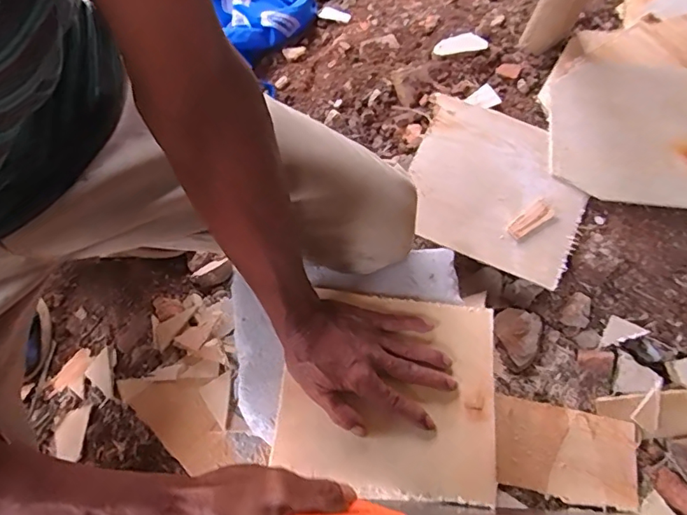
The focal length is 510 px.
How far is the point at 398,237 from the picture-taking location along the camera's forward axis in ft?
1.62

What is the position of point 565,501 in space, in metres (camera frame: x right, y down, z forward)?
(0.244, 0.268, 0.561)

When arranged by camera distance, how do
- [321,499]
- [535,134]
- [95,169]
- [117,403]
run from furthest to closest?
[535,134] > [117,403] > [95,169] > [321,499]

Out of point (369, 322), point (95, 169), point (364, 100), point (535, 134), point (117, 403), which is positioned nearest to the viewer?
point (95, 169)

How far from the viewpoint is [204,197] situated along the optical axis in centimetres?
34.4

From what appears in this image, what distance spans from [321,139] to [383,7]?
0.60 metres

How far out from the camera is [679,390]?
607 millimetres

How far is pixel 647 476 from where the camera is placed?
1.937ft

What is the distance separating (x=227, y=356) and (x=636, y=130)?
614 millimetres

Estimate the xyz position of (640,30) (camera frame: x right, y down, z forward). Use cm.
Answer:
(44.3, -34.0, 76.8)

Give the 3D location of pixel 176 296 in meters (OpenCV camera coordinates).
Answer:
(-0.227, 0.053, 0.688)

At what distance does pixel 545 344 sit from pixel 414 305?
0.677 ft

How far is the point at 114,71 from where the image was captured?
1.498ft

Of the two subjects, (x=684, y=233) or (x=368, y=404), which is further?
(x=684, y=233)

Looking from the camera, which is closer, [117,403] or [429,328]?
[429,328]

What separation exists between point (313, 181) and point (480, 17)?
0.63m

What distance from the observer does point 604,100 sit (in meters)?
0.72

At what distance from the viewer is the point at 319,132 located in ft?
1.66

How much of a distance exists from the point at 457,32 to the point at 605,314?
521 millimetres

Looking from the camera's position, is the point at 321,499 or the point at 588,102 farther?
the point at 588,102

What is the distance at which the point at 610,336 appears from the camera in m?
0.64

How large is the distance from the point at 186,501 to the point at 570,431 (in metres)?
0.47

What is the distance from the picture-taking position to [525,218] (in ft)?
2.14
